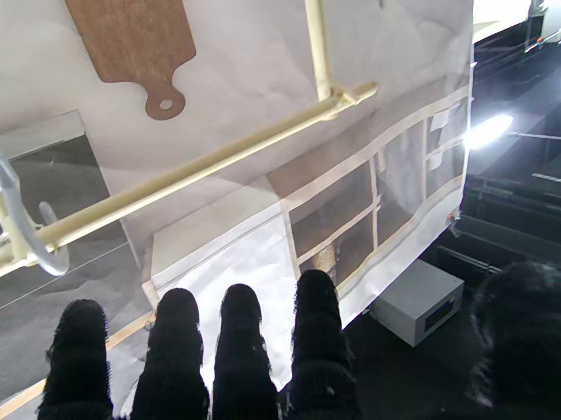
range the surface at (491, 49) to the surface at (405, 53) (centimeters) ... 386.1
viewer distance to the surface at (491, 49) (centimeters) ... 385.6
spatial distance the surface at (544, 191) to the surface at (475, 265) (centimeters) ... 137.7
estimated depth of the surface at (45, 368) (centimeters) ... 43.0
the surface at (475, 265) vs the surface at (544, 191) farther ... surface at (544, 191)
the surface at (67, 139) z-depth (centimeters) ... 39.4
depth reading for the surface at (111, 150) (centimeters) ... 43.3
